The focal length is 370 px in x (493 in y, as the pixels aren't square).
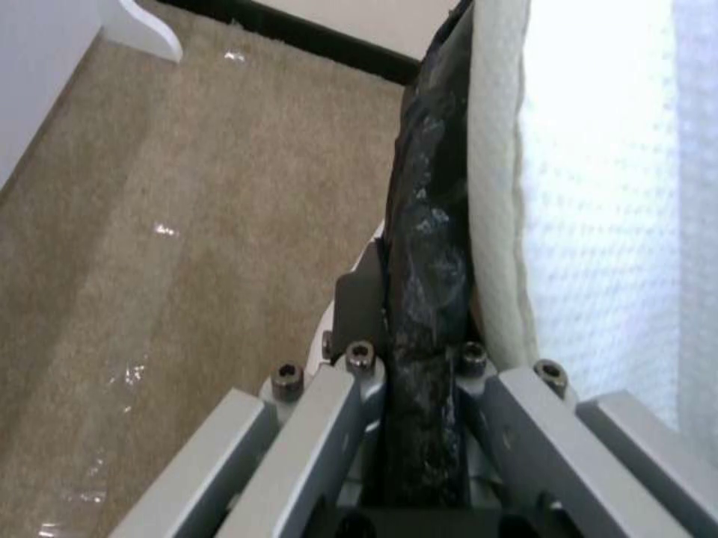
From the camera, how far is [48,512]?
1.319 feet

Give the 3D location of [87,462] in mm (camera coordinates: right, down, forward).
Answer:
(-318, 170, 427)

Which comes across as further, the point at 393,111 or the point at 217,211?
the point at 393,111

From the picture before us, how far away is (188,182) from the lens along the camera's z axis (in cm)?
59.4

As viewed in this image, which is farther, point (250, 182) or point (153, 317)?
point (250, 182)

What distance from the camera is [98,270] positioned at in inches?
20.05

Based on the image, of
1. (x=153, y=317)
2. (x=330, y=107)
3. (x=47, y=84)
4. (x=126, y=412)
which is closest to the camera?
(x=126, y=412)

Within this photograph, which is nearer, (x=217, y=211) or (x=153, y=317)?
(x=153, y=317)

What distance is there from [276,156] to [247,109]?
9.6cm

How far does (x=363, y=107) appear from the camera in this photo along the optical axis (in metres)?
0.756

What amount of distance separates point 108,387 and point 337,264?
0.340m

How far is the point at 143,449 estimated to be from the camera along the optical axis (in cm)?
44.5

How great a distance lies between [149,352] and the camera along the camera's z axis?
486mm

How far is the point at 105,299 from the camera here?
49.8 cm

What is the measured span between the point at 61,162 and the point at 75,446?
1.086 feet

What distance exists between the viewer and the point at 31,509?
0.399 meters

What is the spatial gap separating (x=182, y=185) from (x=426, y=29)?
512 millimetres

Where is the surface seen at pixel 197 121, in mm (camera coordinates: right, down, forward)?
(-283, -199, 643)

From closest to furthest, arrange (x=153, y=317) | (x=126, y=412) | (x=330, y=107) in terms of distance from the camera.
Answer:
1. (x=126, y=412)
2. (x=153, y=317)
3. (x=330, y=107)

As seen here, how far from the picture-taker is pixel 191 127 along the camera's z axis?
63.5 centimetres

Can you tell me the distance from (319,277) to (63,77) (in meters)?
0.482

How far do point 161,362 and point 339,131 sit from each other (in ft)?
1.434

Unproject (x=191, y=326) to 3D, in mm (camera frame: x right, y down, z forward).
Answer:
(-234, 60, 512)
